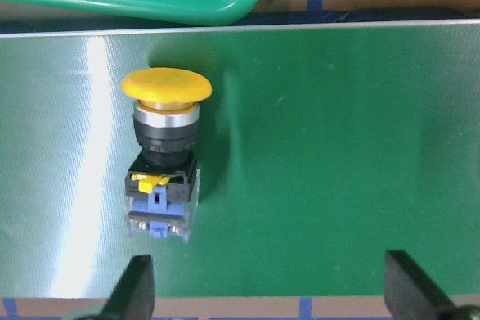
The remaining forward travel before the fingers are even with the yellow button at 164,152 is 0.5 inches.
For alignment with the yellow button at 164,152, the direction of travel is left.
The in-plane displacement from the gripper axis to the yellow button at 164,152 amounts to 1.7 inches to the left and 1.7 inches up.
